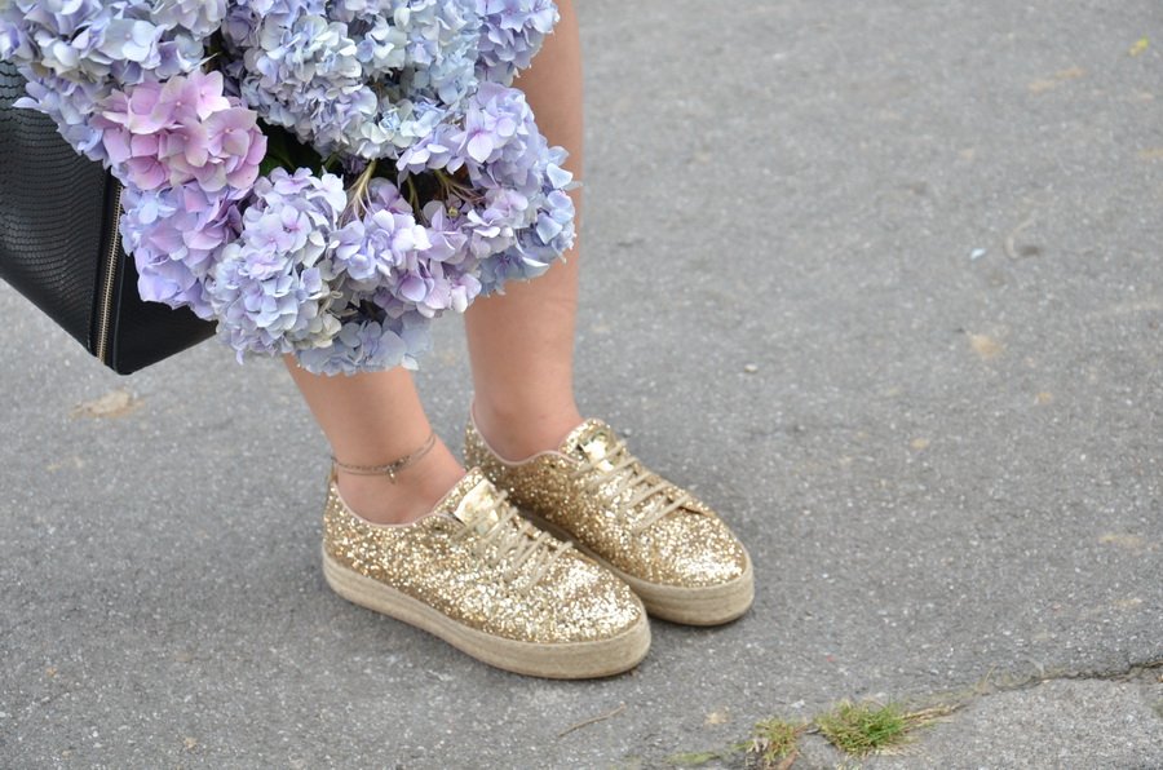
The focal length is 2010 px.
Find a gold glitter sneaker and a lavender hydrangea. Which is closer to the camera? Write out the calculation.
Gold glitter sneaker: at (486, 585), depth ≈ 142.4 cm
Lavender hydrangea: at (281, 266), depth ≈ 111.8 cm
Depths: 111.8 < 142.4
Closer: lavender hydrangea
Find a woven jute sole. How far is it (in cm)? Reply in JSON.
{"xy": [494, 645], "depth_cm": 141.8}
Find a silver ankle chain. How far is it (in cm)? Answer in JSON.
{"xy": [389, 465], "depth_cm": 142.7}
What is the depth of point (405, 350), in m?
1.201
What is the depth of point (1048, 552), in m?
1.494
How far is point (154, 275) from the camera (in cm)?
115.4
